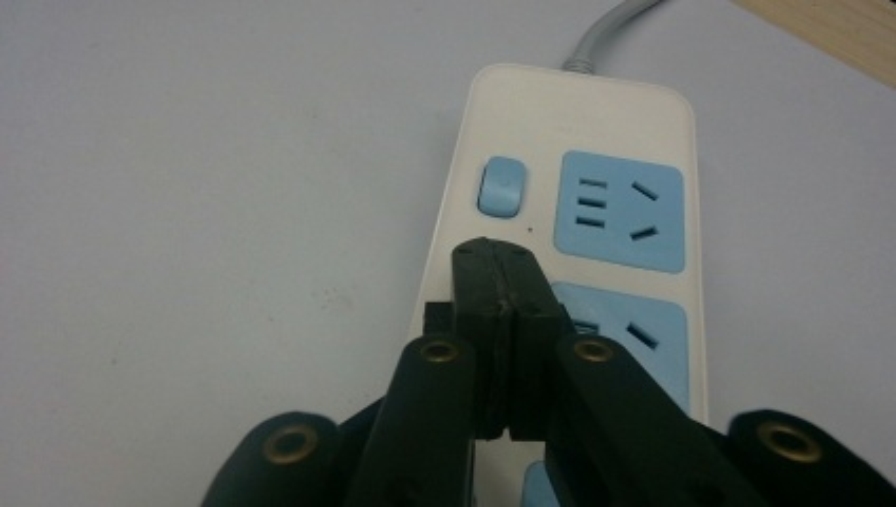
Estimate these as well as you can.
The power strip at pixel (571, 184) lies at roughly 126 mm from the camera.
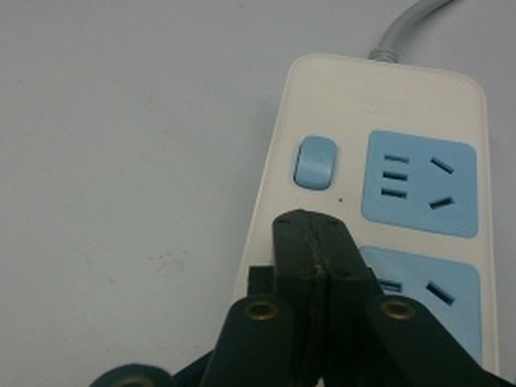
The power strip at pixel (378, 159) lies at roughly 126 mm from the camera.
